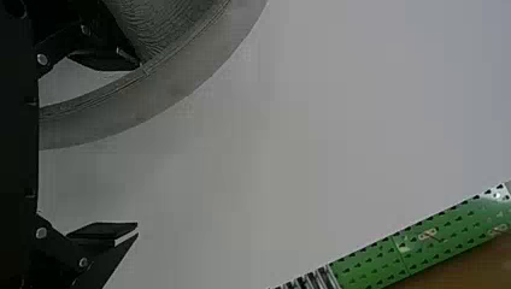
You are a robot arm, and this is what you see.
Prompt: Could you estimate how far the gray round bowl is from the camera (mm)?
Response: 109 millimetres

